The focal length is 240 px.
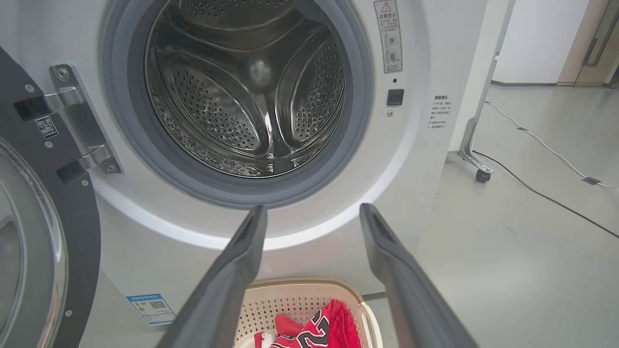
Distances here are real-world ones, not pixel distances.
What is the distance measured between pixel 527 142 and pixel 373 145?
151.6 centimetres

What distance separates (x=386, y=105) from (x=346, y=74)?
0.07 meters

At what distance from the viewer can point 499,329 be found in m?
0.48

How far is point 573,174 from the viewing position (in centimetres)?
100.9

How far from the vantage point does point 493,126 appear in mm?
1508

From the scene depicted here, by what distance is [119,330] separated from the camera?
0.48 metres

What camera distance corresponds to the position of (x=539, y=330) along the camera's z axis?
47.1 centimetres

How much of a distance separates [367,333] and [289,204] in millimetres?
232

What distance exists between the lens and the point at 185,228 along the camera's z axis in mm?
365

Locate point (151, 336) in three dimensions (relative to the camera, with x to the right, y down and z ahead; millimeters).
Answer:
(-326, 304, 476)

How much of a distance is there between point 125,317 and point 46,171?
44.1 cm

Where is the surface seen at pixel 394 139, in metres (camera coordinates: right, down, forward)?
(0.121, -0.069, 0.333)

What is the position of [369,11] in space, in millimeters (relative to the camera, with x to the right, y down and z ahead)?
(65, -192, 246)

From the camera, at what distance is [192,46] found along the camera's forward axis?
54.6 centimetres

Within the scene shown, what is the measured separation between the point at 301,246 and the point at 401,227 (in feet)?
0.58

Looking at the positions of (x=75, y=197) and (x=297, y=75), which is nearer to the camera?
(x=75, y=197)

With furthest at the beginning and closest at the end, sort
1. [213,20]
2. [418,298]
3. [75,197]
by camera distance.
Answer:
[213,20] → [75,197] → [418,298]

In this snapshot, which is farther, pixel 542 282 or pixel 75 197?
pixel 542 282

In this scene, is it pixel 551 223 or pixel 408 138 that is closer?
pixel 408 138

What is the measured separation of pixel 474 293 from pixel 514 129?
1.45 metres

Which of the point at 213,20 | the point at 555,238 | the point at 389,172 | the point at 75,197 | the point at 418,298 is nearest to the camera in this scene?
the point at 418,298

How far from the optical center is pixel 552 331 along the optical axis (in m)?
0.47

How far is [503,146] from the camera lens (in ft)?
4.09
